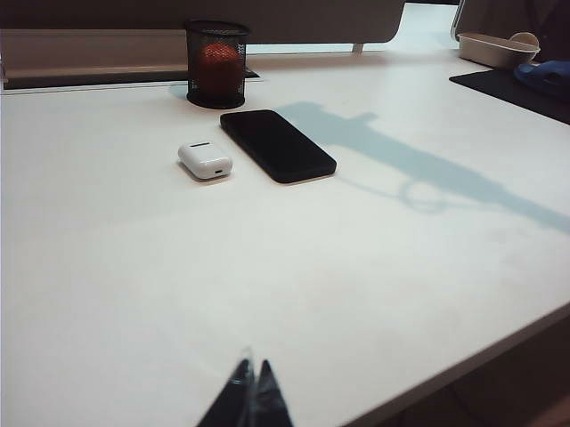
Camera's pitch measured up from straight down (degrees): 55°
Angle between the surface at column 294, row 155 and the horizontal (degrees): 1°
